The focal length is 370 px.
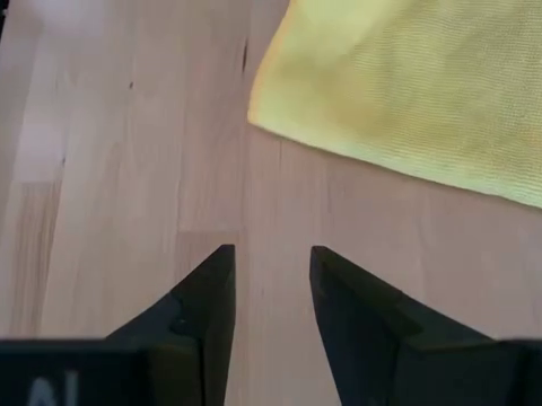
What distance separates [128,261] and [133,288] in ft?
0.058

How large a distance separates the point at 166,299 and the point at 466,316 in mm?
169

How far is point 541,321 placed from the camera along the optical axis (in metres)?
0.181

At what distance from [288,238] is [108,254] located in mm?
117

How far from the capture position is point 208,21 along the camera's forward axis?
0.270 m

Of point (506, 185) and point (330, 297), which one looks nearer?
point (330, 297)

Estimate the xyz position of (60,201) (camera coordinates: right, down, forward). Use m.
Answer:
(-0.150, -0.001, 0.253)

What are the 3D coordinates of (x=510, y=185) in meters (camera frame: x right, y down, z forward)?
(0.124, -0.009, 0.200)

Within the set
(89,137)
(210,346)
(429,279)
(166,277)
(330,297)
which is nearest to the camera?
(210,346)

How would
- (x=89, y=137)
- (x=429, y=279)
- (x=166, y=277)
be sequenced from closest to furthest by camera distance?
(x=429, y=279) < (x=166, y=277) < (x=89, y=137)

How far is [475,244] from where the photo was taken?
0.642ft

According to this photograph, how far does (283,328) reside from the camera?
201mm

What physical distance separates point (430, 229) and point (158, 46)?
226 mm

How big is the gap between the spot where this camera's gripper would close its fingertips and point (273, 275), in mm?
103

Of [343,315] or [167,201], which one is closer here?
[343,315]

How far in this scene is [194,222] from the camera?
228 mm

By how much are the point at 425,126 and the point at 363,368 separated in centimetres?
17.4

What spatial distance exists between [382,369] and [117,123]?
0.816 feet

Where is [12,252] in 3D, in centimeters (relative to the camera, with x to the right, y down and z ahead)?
(-18.3, 3.5, 24.9)

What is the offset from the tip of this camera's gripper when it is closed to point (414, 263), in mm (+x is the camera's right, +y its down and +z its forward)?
(72, 13, 89)

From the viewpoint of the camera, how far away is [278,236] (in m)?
0.216

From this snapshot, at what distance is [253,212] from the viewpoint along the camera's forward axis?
0.223 meters

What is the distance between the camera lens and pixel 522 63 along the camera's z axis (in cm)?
21.6

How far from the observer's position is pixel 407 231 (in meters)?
0.203

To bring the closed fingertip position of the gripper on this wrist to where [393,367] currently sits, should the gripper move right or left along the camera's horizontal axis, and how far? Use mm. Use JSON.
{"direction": "right", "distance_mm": 18}

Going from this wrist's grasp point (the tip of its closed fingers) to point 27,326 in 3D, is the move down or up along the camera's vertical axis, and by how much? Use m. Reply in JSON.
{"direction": "down", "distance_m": 0.063}

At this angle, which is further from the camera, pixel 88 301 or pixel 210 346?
pixel 88 301
